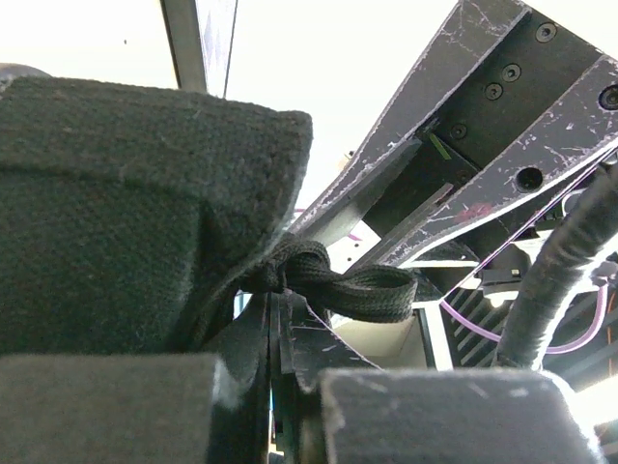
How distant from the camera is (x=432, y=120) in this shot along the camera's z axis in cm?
15.9

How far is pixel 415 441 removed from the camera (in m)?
0.032

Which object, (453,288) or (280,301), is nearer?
(280,301)

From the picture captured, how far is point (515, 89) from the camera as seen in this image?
6.05 inches

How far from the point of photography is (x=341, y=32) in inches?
25.16

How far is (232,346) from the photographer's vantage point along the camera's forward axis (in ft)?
0.282

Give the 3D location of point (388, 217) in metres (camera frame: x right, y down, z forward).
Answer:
(0.035, -0.006, 0.188)

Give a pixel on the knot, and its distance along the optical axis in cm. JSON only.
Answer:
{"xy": [298, 268], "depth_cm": 12.1}

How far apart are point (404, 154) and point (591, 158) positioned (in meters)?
0.056

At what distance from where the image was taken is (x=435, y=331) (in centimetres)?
487.5

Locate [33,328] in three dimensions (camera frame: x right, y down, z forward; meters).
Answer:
(-0.035, 0.012, 0.051)

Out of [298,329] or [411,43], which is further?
[411,43]

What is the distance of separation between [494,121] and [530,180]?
3.1 cm

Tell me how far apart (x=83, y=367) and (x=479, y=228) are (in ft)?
0.523

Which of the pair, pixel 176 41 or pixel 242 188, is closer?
pixel 242 188

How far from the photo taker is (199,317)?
0.077 metres

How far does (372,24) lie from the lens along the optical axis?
2.079 ft

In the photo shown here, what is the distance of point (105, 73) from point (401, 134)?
0.395 ft
